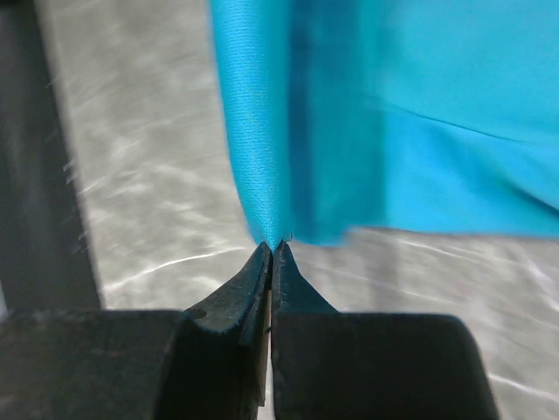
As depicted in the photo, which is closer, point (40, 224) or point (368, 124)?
point (368, 124)

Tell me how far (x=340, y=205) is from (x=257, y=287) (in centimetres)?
14.5

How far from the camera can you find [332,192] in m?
0.23

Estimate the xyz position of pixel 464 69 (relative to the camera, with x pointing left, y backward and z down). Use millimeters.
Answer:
(-108, -206, -84)

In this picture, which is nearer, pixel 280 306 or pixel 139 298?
pixel 280 306

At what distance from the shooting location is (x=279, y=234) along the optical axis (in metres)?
0.14

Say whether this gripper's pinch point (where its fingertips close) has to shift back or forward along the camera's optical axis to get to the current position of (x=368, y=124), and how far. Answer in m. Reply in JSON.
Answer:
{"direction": "forward", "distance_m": 0.073}

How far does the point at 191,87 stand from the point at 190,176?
0.07 meters

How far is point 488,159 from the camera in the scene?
0.21 meters

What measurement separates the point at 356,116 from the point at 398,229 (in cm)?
8.1

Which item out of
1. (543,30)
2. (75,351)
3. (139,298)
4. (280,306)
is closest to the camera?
(75,351)

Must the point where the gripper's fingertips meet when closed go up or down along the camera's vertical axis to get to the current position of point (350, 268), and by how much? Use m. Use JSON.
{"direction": "down", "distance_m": 0.025}

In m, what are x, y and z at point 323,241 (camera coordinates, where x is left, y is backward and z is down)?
(-0.027, -0.248, 0.024)

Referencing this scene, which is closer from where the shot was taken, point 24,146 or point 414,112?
point 414,112

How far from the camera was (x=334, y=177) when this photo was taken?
8.96 inches

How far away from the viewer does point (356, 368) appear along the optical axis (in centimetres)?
3.0

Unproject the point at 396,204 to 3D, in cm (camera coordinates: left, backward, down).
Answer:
(-7.2, -22.6, -0.3)

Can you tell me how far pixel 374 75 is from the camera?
22.0 centimetres

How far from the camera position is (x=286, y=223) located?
5.51 inches

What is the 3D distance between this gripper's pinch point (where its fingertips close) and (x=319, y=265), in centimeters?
11.3

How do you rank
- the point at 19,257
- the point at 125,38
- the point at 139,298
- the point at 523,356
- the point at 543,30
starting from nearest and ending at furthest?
the point at 543,30 → the point at 523,356 → the point at 125,38 → the point at 139,298 → the point at 19,257

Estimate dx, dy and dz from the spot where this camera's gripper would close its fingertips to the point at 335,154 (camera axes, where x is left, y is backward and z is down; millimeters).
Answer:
(-38, -77, -54)

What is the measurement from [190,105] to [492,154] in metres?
0.21

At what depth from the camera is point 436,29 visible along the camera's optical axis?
0.21 m

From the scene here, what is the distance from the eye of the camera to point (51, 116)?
11.95 inches

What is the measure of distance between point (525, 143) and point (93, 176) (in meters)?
0.33

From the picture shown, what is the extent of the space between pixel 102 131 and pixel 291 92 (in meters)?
0.18
